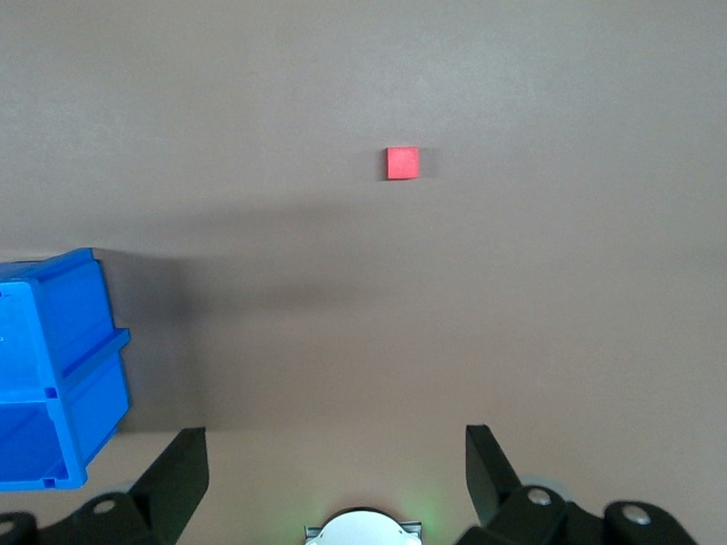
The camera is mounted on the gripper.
Query: Let me know the depth of the point at <436, 237>. I need it in cm. Just the number.
Result: 56.6
Query: Distance of the point at <318, 214> relative to the point at <250, 253>? I need it in cm. Just the number.
Result: 10.4
Query: distance camera the point at <711, 283>
I need it in cm. Just the number.
Result: 58.3
Query: Can you tell how far the point at <318, 214> is from the camera? I need it in cm. Just the number.
Result: 55.7
Query: How far off is the point at <311, 257> from whoever took this picture? I need it in cm. Just the number.
Result: 57.3
Query: What depth would a depth sensor at the camera report for the point at <250, 253>? I need it in cm. Just the number.
Result: 57.2
Query: what is distance of the point at <140, 270> to the camera
I need it in cm. Just the number.
Result: 57.8
Query: From the camera, how far is the point at <26, 385>? I need it in cm. Just the number.
Result: 61.7
